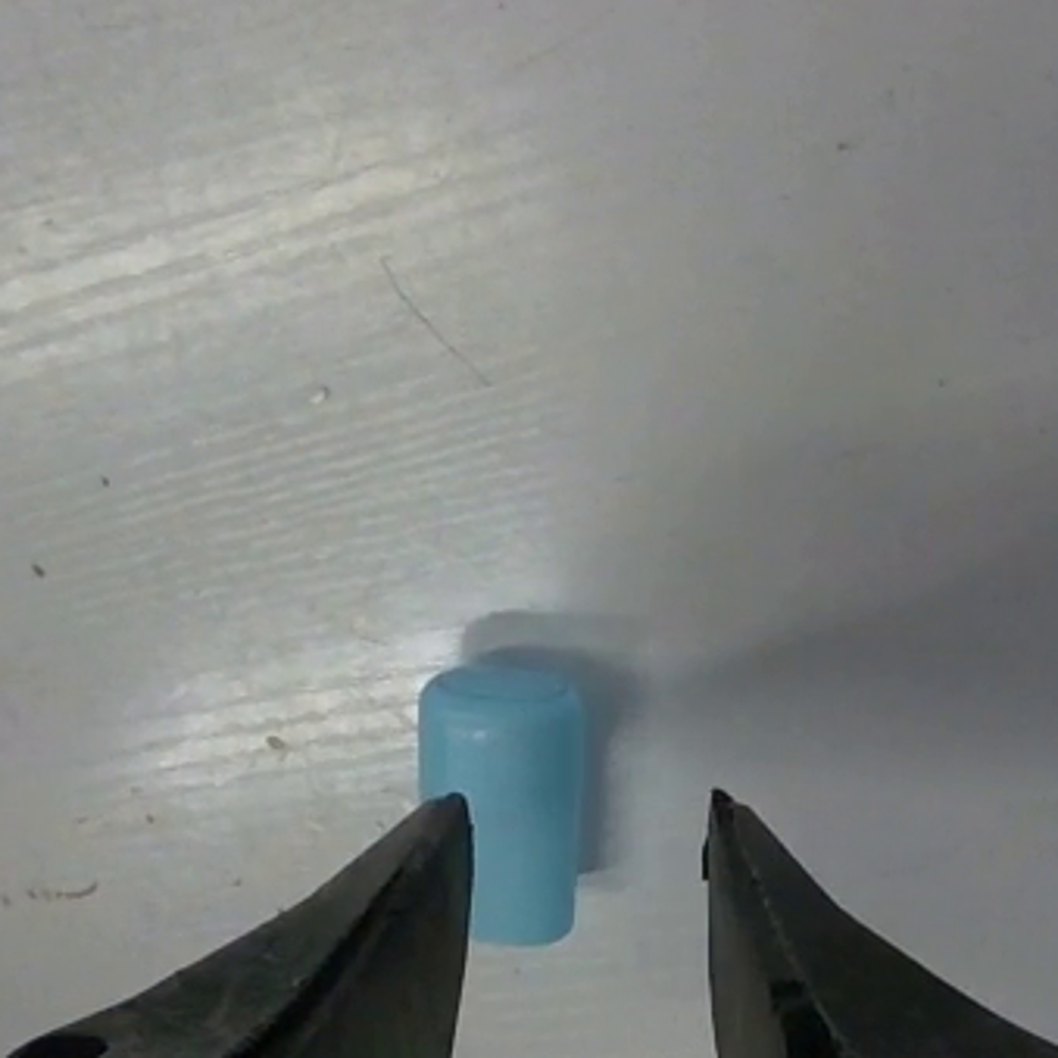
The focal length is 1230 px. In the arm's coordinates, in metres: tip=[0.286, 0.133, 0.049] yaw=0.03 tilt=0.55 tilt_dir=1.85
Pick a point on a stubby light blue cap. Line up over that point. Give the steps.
Stubby light blue cap: pixel (500, 725)
Where the gripper would land: (634, 716)
Offset right in the picture ≈ -0.017 m
Offset up in the picture ≈ 0.005 m
Picture right, in the arm's axes = (cos(yaw), sin(yaw)) = (cos(0.03), sin(0.03)) = (1.000, 0.030)
Picture up, in the arm's axes = (-sin(yaw), cos(yaw)) = (-0.030, 1.000)
Move = offset right × picture right + offset up × picture up = -0.017 × (1.000, 0.030) + 0.005 × (-0.030, 1.000) = (-0.017, 0.004) m
New position = tip + move = (0.286, 0.133) + (-0.017, 0.004) = (0.269, 0.137) m
Distance to move = √((-0.017)² + 0.004²) = 0.017 m
Lined up already (within 0.02 m)? 0.017 < 0.02, so yes
